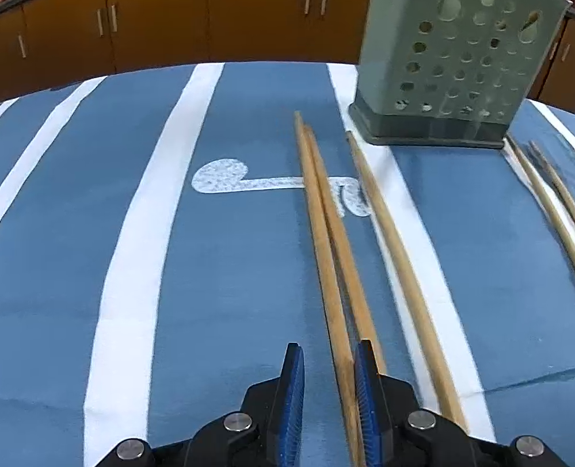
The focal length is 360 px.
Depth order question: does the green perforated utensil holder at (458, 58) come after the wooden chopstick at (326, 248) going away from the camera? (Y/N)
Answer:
Y
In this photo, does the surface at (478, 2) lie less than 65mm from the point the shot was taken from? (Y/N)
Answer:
N
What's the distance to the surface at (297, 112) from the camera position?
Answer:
258mm
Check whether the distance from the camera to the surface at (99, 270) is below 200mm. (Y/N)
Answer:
Y
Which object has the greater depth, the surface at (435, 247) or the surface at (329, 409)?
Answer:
the surface at (435, 247)
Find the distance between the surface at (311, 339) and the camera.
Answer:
135mm
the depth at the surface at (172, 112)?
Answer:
257mm
